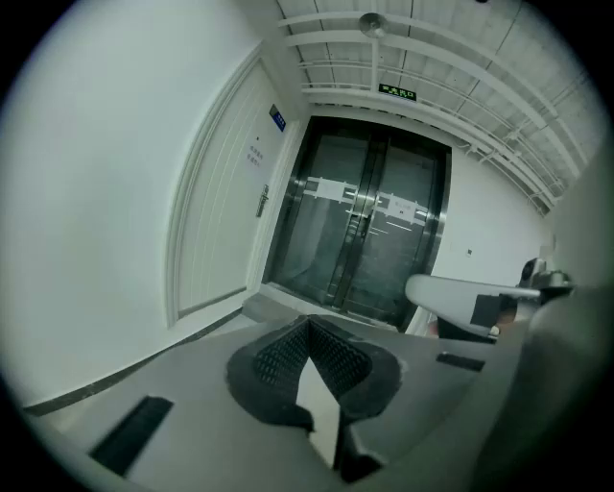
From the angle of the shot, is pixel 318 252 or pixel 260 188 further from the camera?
pixel 318 252

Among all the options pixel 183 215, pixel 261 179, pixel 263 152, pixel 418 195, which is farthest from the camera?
pixel 418 195

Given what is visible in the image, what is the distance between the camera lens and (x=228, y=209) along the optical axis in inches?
41.23

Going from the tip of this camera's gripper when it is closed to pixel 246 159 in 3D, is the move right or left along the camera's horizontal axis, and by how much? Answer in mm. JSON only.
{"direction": "left", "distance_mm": 497}

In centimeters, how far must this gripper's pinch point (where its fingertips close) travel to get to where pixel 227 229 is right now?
120.2

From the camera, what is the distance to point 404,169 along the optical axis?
1.464m

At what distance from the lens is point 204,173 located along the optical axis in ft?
2.458

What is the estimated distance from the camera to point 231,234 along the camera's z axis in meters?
1.161

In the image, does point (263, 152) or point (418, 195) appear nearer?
point (263, 152)

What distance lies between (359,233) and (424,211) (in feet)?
2.803

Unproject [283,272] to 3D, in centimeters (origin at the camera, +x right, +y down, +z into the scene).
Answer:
(-31.1, 37.4, 188.4)

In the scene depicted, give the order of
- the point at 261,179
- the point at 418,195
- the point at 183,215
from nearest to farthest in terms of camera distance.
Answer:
1. the point at 183,215
2. the point at 261,179
3. the point at 418,195

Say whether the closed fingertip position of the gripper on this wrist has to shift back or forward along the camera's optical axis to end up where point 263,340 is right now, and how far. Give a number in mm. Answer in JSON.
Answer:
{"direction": "back", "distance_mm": 39}

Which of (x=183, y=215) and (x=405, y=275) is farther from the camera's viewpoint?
(x=405, y=275)

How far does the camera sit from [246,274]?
1515 millimetres

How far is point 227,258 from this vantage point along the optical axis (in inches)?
47.04

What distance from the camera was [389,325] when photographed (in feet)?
5.013

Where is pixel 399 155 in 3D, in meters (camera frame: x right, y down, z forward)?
(1.164, -1.120, 1.468)

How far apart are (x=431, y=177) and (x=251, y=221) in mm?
2171

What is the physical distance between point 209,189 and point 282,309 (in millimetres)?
1377

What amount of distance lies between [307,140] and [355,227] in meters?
1.314

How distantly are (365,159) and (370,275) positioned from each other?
4.679ft

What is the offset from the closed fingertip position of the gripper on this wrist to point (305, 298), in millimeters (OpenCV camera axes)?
(-25, 614, 1608)

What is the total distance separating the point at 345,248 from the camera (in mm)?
1668

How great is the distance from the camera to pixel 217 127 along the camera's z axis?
0.677m

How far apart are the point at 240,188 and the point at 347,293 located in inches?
62.61

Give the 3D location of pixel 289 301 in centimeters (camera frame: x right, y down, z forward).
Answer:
(-21.2, 68.4, 166.1)
